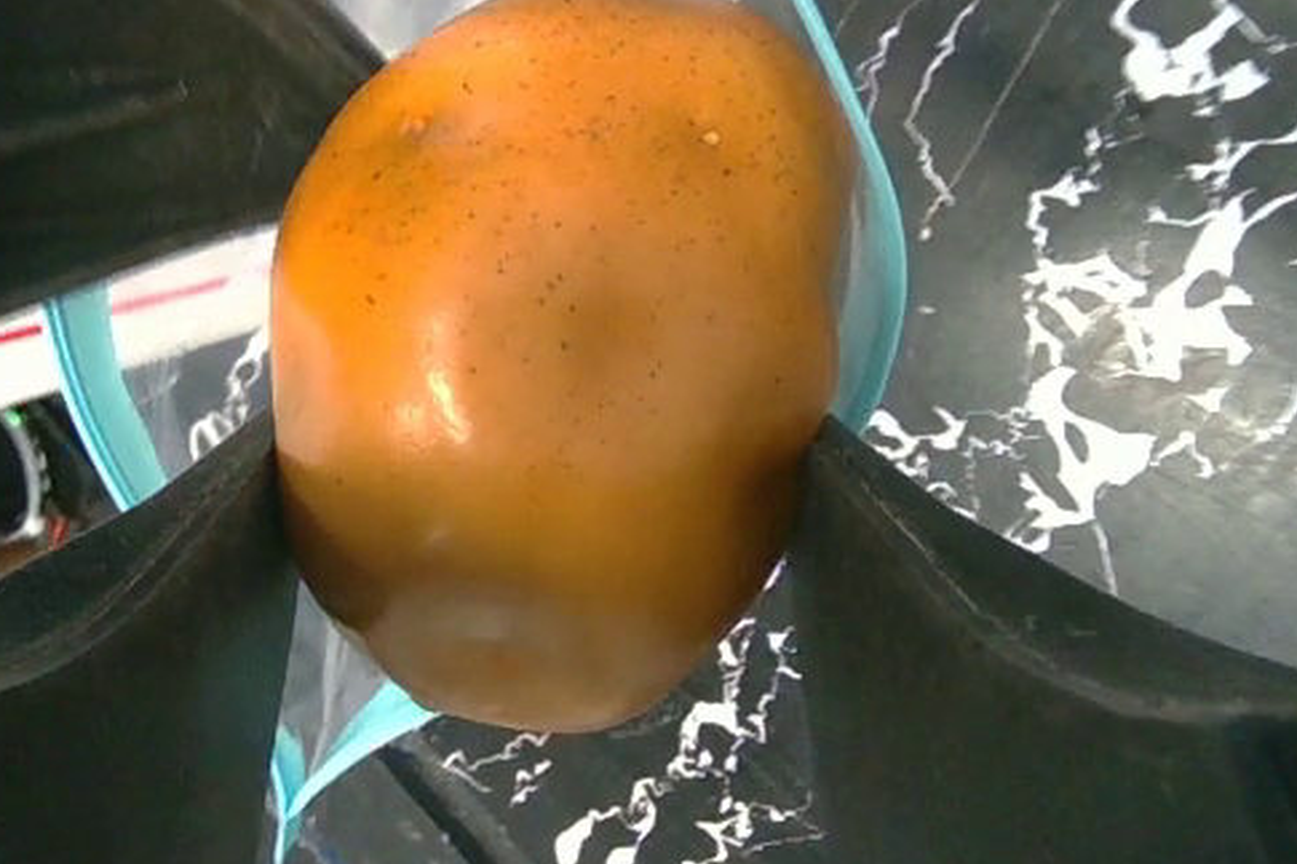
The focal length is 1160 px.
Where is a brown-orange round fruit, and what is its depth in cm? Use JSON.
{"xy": [565, 327], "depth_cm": 11.3}
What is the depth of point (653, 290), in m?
0.115
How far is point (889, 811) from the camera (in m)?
0.102
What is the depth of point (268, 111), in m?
0.142
